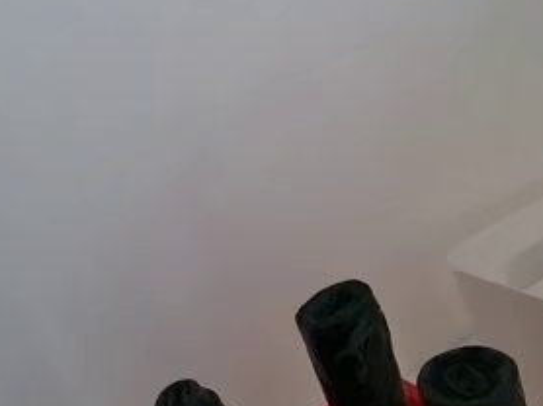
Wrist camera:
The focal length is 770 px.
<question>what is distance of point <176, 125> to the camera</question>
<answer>About 51.2 cm from the camera.</answer>
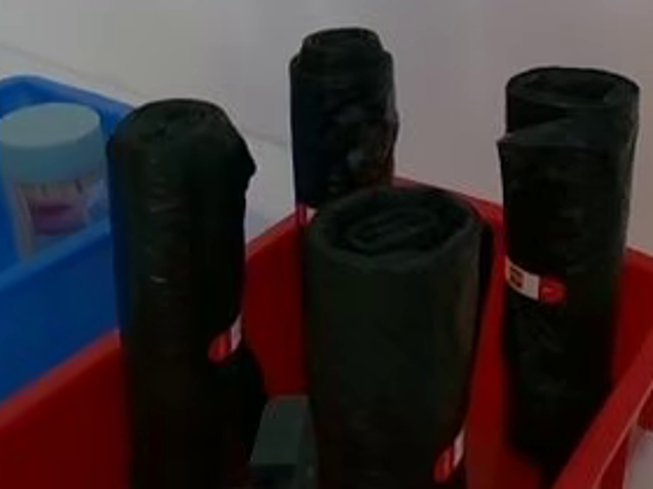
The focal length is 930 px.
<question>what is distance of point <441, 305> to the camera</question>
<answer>About 23.0 cm from the camera.</answer>
